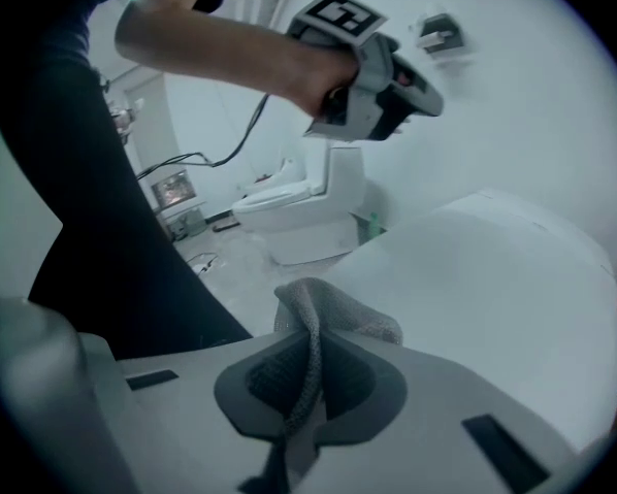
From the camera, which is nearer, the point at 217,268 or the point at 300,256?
the point at 300,256

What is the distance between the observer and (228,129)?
1.804 m

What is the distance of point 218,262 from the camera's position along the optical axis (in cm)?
120.5

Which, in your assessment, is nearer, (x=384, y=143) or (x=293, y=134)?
(x=384, y=143)

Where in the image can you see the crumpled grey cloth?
(332, 307)

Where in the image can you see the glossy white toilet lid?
(496, 295)

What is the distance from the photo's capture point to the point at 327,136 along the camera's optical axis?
0.138 meters

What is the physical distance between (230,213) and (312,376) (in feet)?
8.504

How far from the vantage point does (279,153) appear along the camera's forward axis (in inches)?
61.43

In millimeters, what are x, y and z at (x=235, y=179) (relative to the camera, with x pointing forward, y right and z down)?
(2141, -1099, -1010)

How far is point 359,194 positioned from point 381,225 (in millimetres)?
356

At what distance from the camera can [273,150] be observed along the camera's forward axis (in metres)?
2.067

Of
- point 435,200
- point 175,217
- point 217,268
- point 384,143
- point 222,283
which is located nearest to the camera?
point 435,200

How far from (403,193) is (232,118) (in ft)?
8.028

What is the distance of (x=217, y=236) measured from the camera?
66.65 inches

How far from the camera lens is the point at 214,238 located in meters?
1.653

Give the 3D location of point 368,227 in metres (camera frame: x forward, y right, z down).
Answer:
(1.013, 0.409, -0.134)

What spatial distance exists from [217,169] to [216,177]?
0.406 ft

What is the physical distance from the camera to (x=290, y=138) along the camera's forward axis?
203.4 cm
